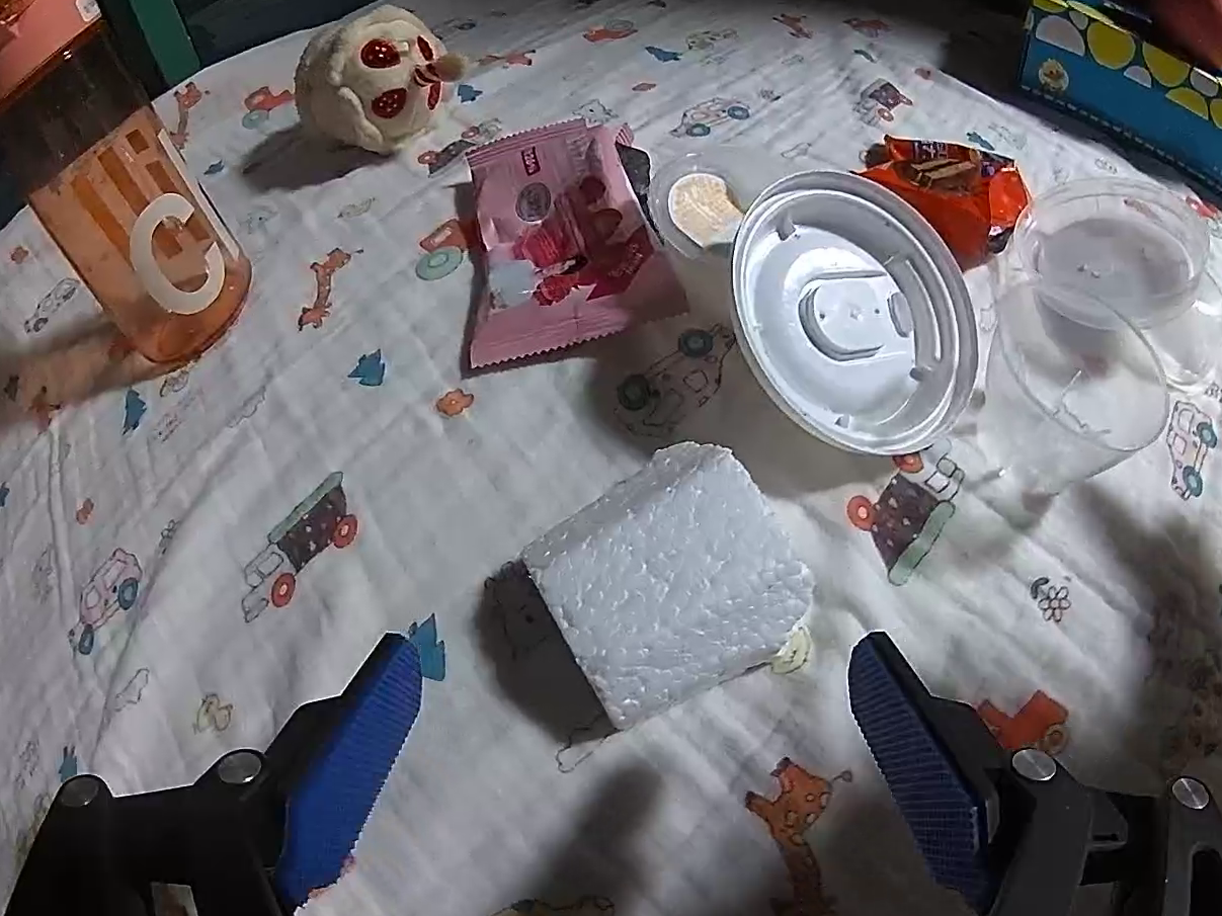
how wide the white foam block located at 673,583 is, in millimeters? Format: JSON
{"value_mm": 60}
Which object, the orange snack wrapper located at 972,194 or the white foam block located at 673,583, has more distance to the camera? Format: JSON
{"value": "orange snack wrapper"}
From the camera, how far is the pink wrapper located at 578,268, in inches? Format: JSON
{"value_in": 8.7}
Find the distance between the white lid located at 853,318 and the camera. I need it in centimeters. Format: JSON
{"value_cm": 18.9}
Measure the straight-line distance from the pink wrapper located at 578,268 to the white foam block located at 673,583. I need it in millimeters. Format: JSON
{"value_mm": 128}
